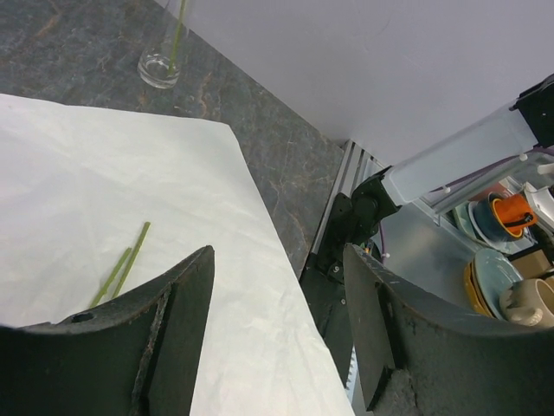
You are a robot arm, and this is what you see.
Is the paper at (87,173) to the gripper's left or to its right? Tell me briefly.
left

Which way, and how far, should the hand shift sideways to be centered on the thin green stem at (147,224)? In centimetres, please. Roughly is fine. Tell me briefly.
Probably 17 cm to the left.

Tell me the along-axis distance from the gripper's tips to the paper. In centimetres, please. Roughly is fine. Tell me briefly.
23 cm from the fingertips.

The thin green stem at (147,224): how far in front of the fingers, along the direction the hand points? In centimetres, please. Roughly is fine. Tell me briefly.
About 18 cm along the axis.

